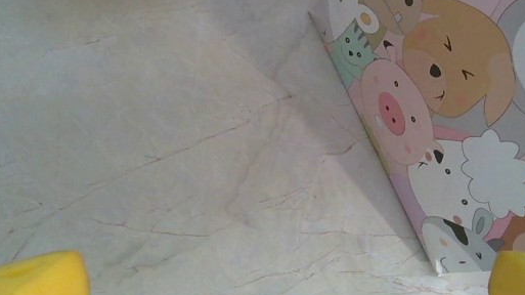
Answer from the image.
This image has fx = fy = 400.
You point straight at the cartoon-printed paper bag at <466, 15> after moving 0.082 metres to the right and 0.036 metres up.
Ignoring sideways offset, the cartoon-printed paper bag at <466, 15> is ahead of the fingertips along the gripper's axis by 0.118 metres.
